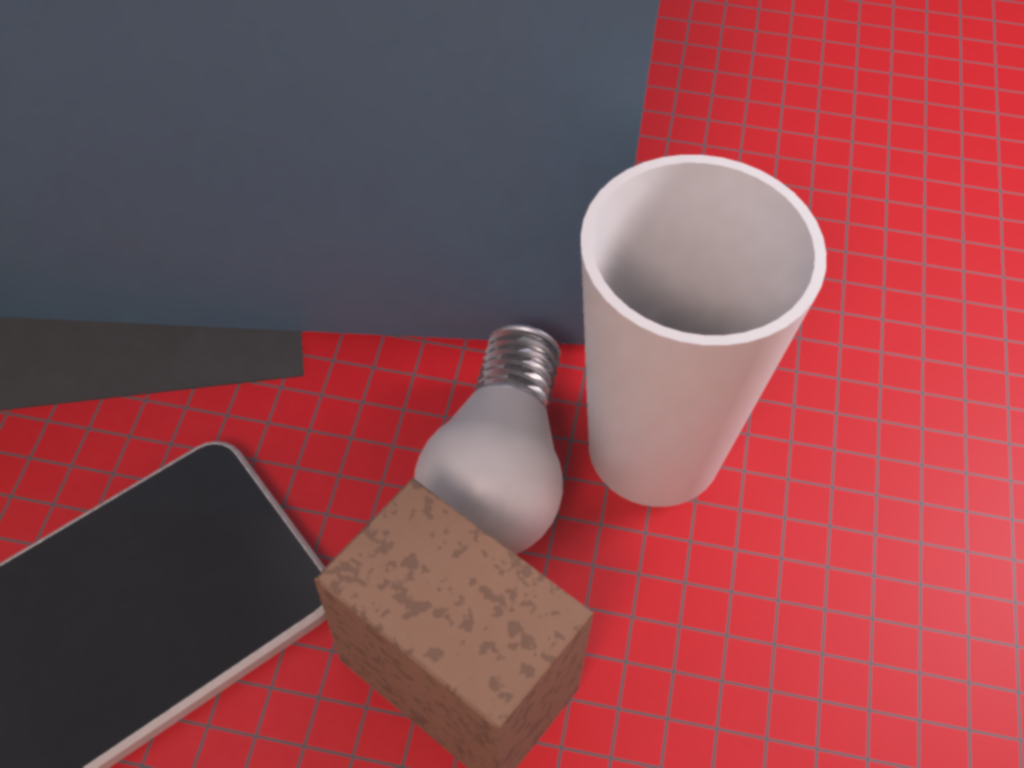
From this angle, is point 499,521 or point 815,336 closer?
point 499,521

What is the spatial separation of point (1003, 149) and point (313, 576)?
0.334 m

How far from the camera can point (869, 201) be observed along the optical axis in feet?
1.545

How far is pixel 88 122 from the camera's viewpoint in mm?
345

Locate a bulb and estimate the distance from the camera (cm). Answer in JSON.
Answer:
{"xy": [502, 443], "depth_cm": 35.3}

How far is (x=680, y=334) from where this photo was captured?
29.8 cm

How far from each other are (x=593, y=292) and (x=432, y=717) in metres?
0.129

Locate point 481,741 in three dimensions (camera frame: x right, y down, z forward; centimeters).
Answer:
(-0.8, 9.5, 31.0)

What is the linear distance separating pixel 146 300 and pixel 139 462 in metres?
0.060

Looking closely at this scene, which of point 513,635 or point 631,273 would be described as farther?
point 631,273

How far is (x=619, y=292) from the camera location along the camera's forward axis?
36.3 centimetres

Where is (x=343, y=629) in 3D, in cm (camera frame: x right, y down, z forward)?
(-4.8, 6.9, 32.9)

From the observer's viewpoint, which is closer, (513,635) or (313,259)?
(513,635)

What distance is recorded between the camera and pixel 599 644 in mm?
368

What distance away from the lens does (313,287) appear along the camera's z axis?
40.8 cm

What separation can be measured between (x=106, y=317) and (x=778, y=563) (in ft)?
0.840

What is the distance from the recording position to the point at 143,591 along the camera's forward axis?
1.203ft

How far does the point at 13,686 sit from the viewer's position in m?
0.350
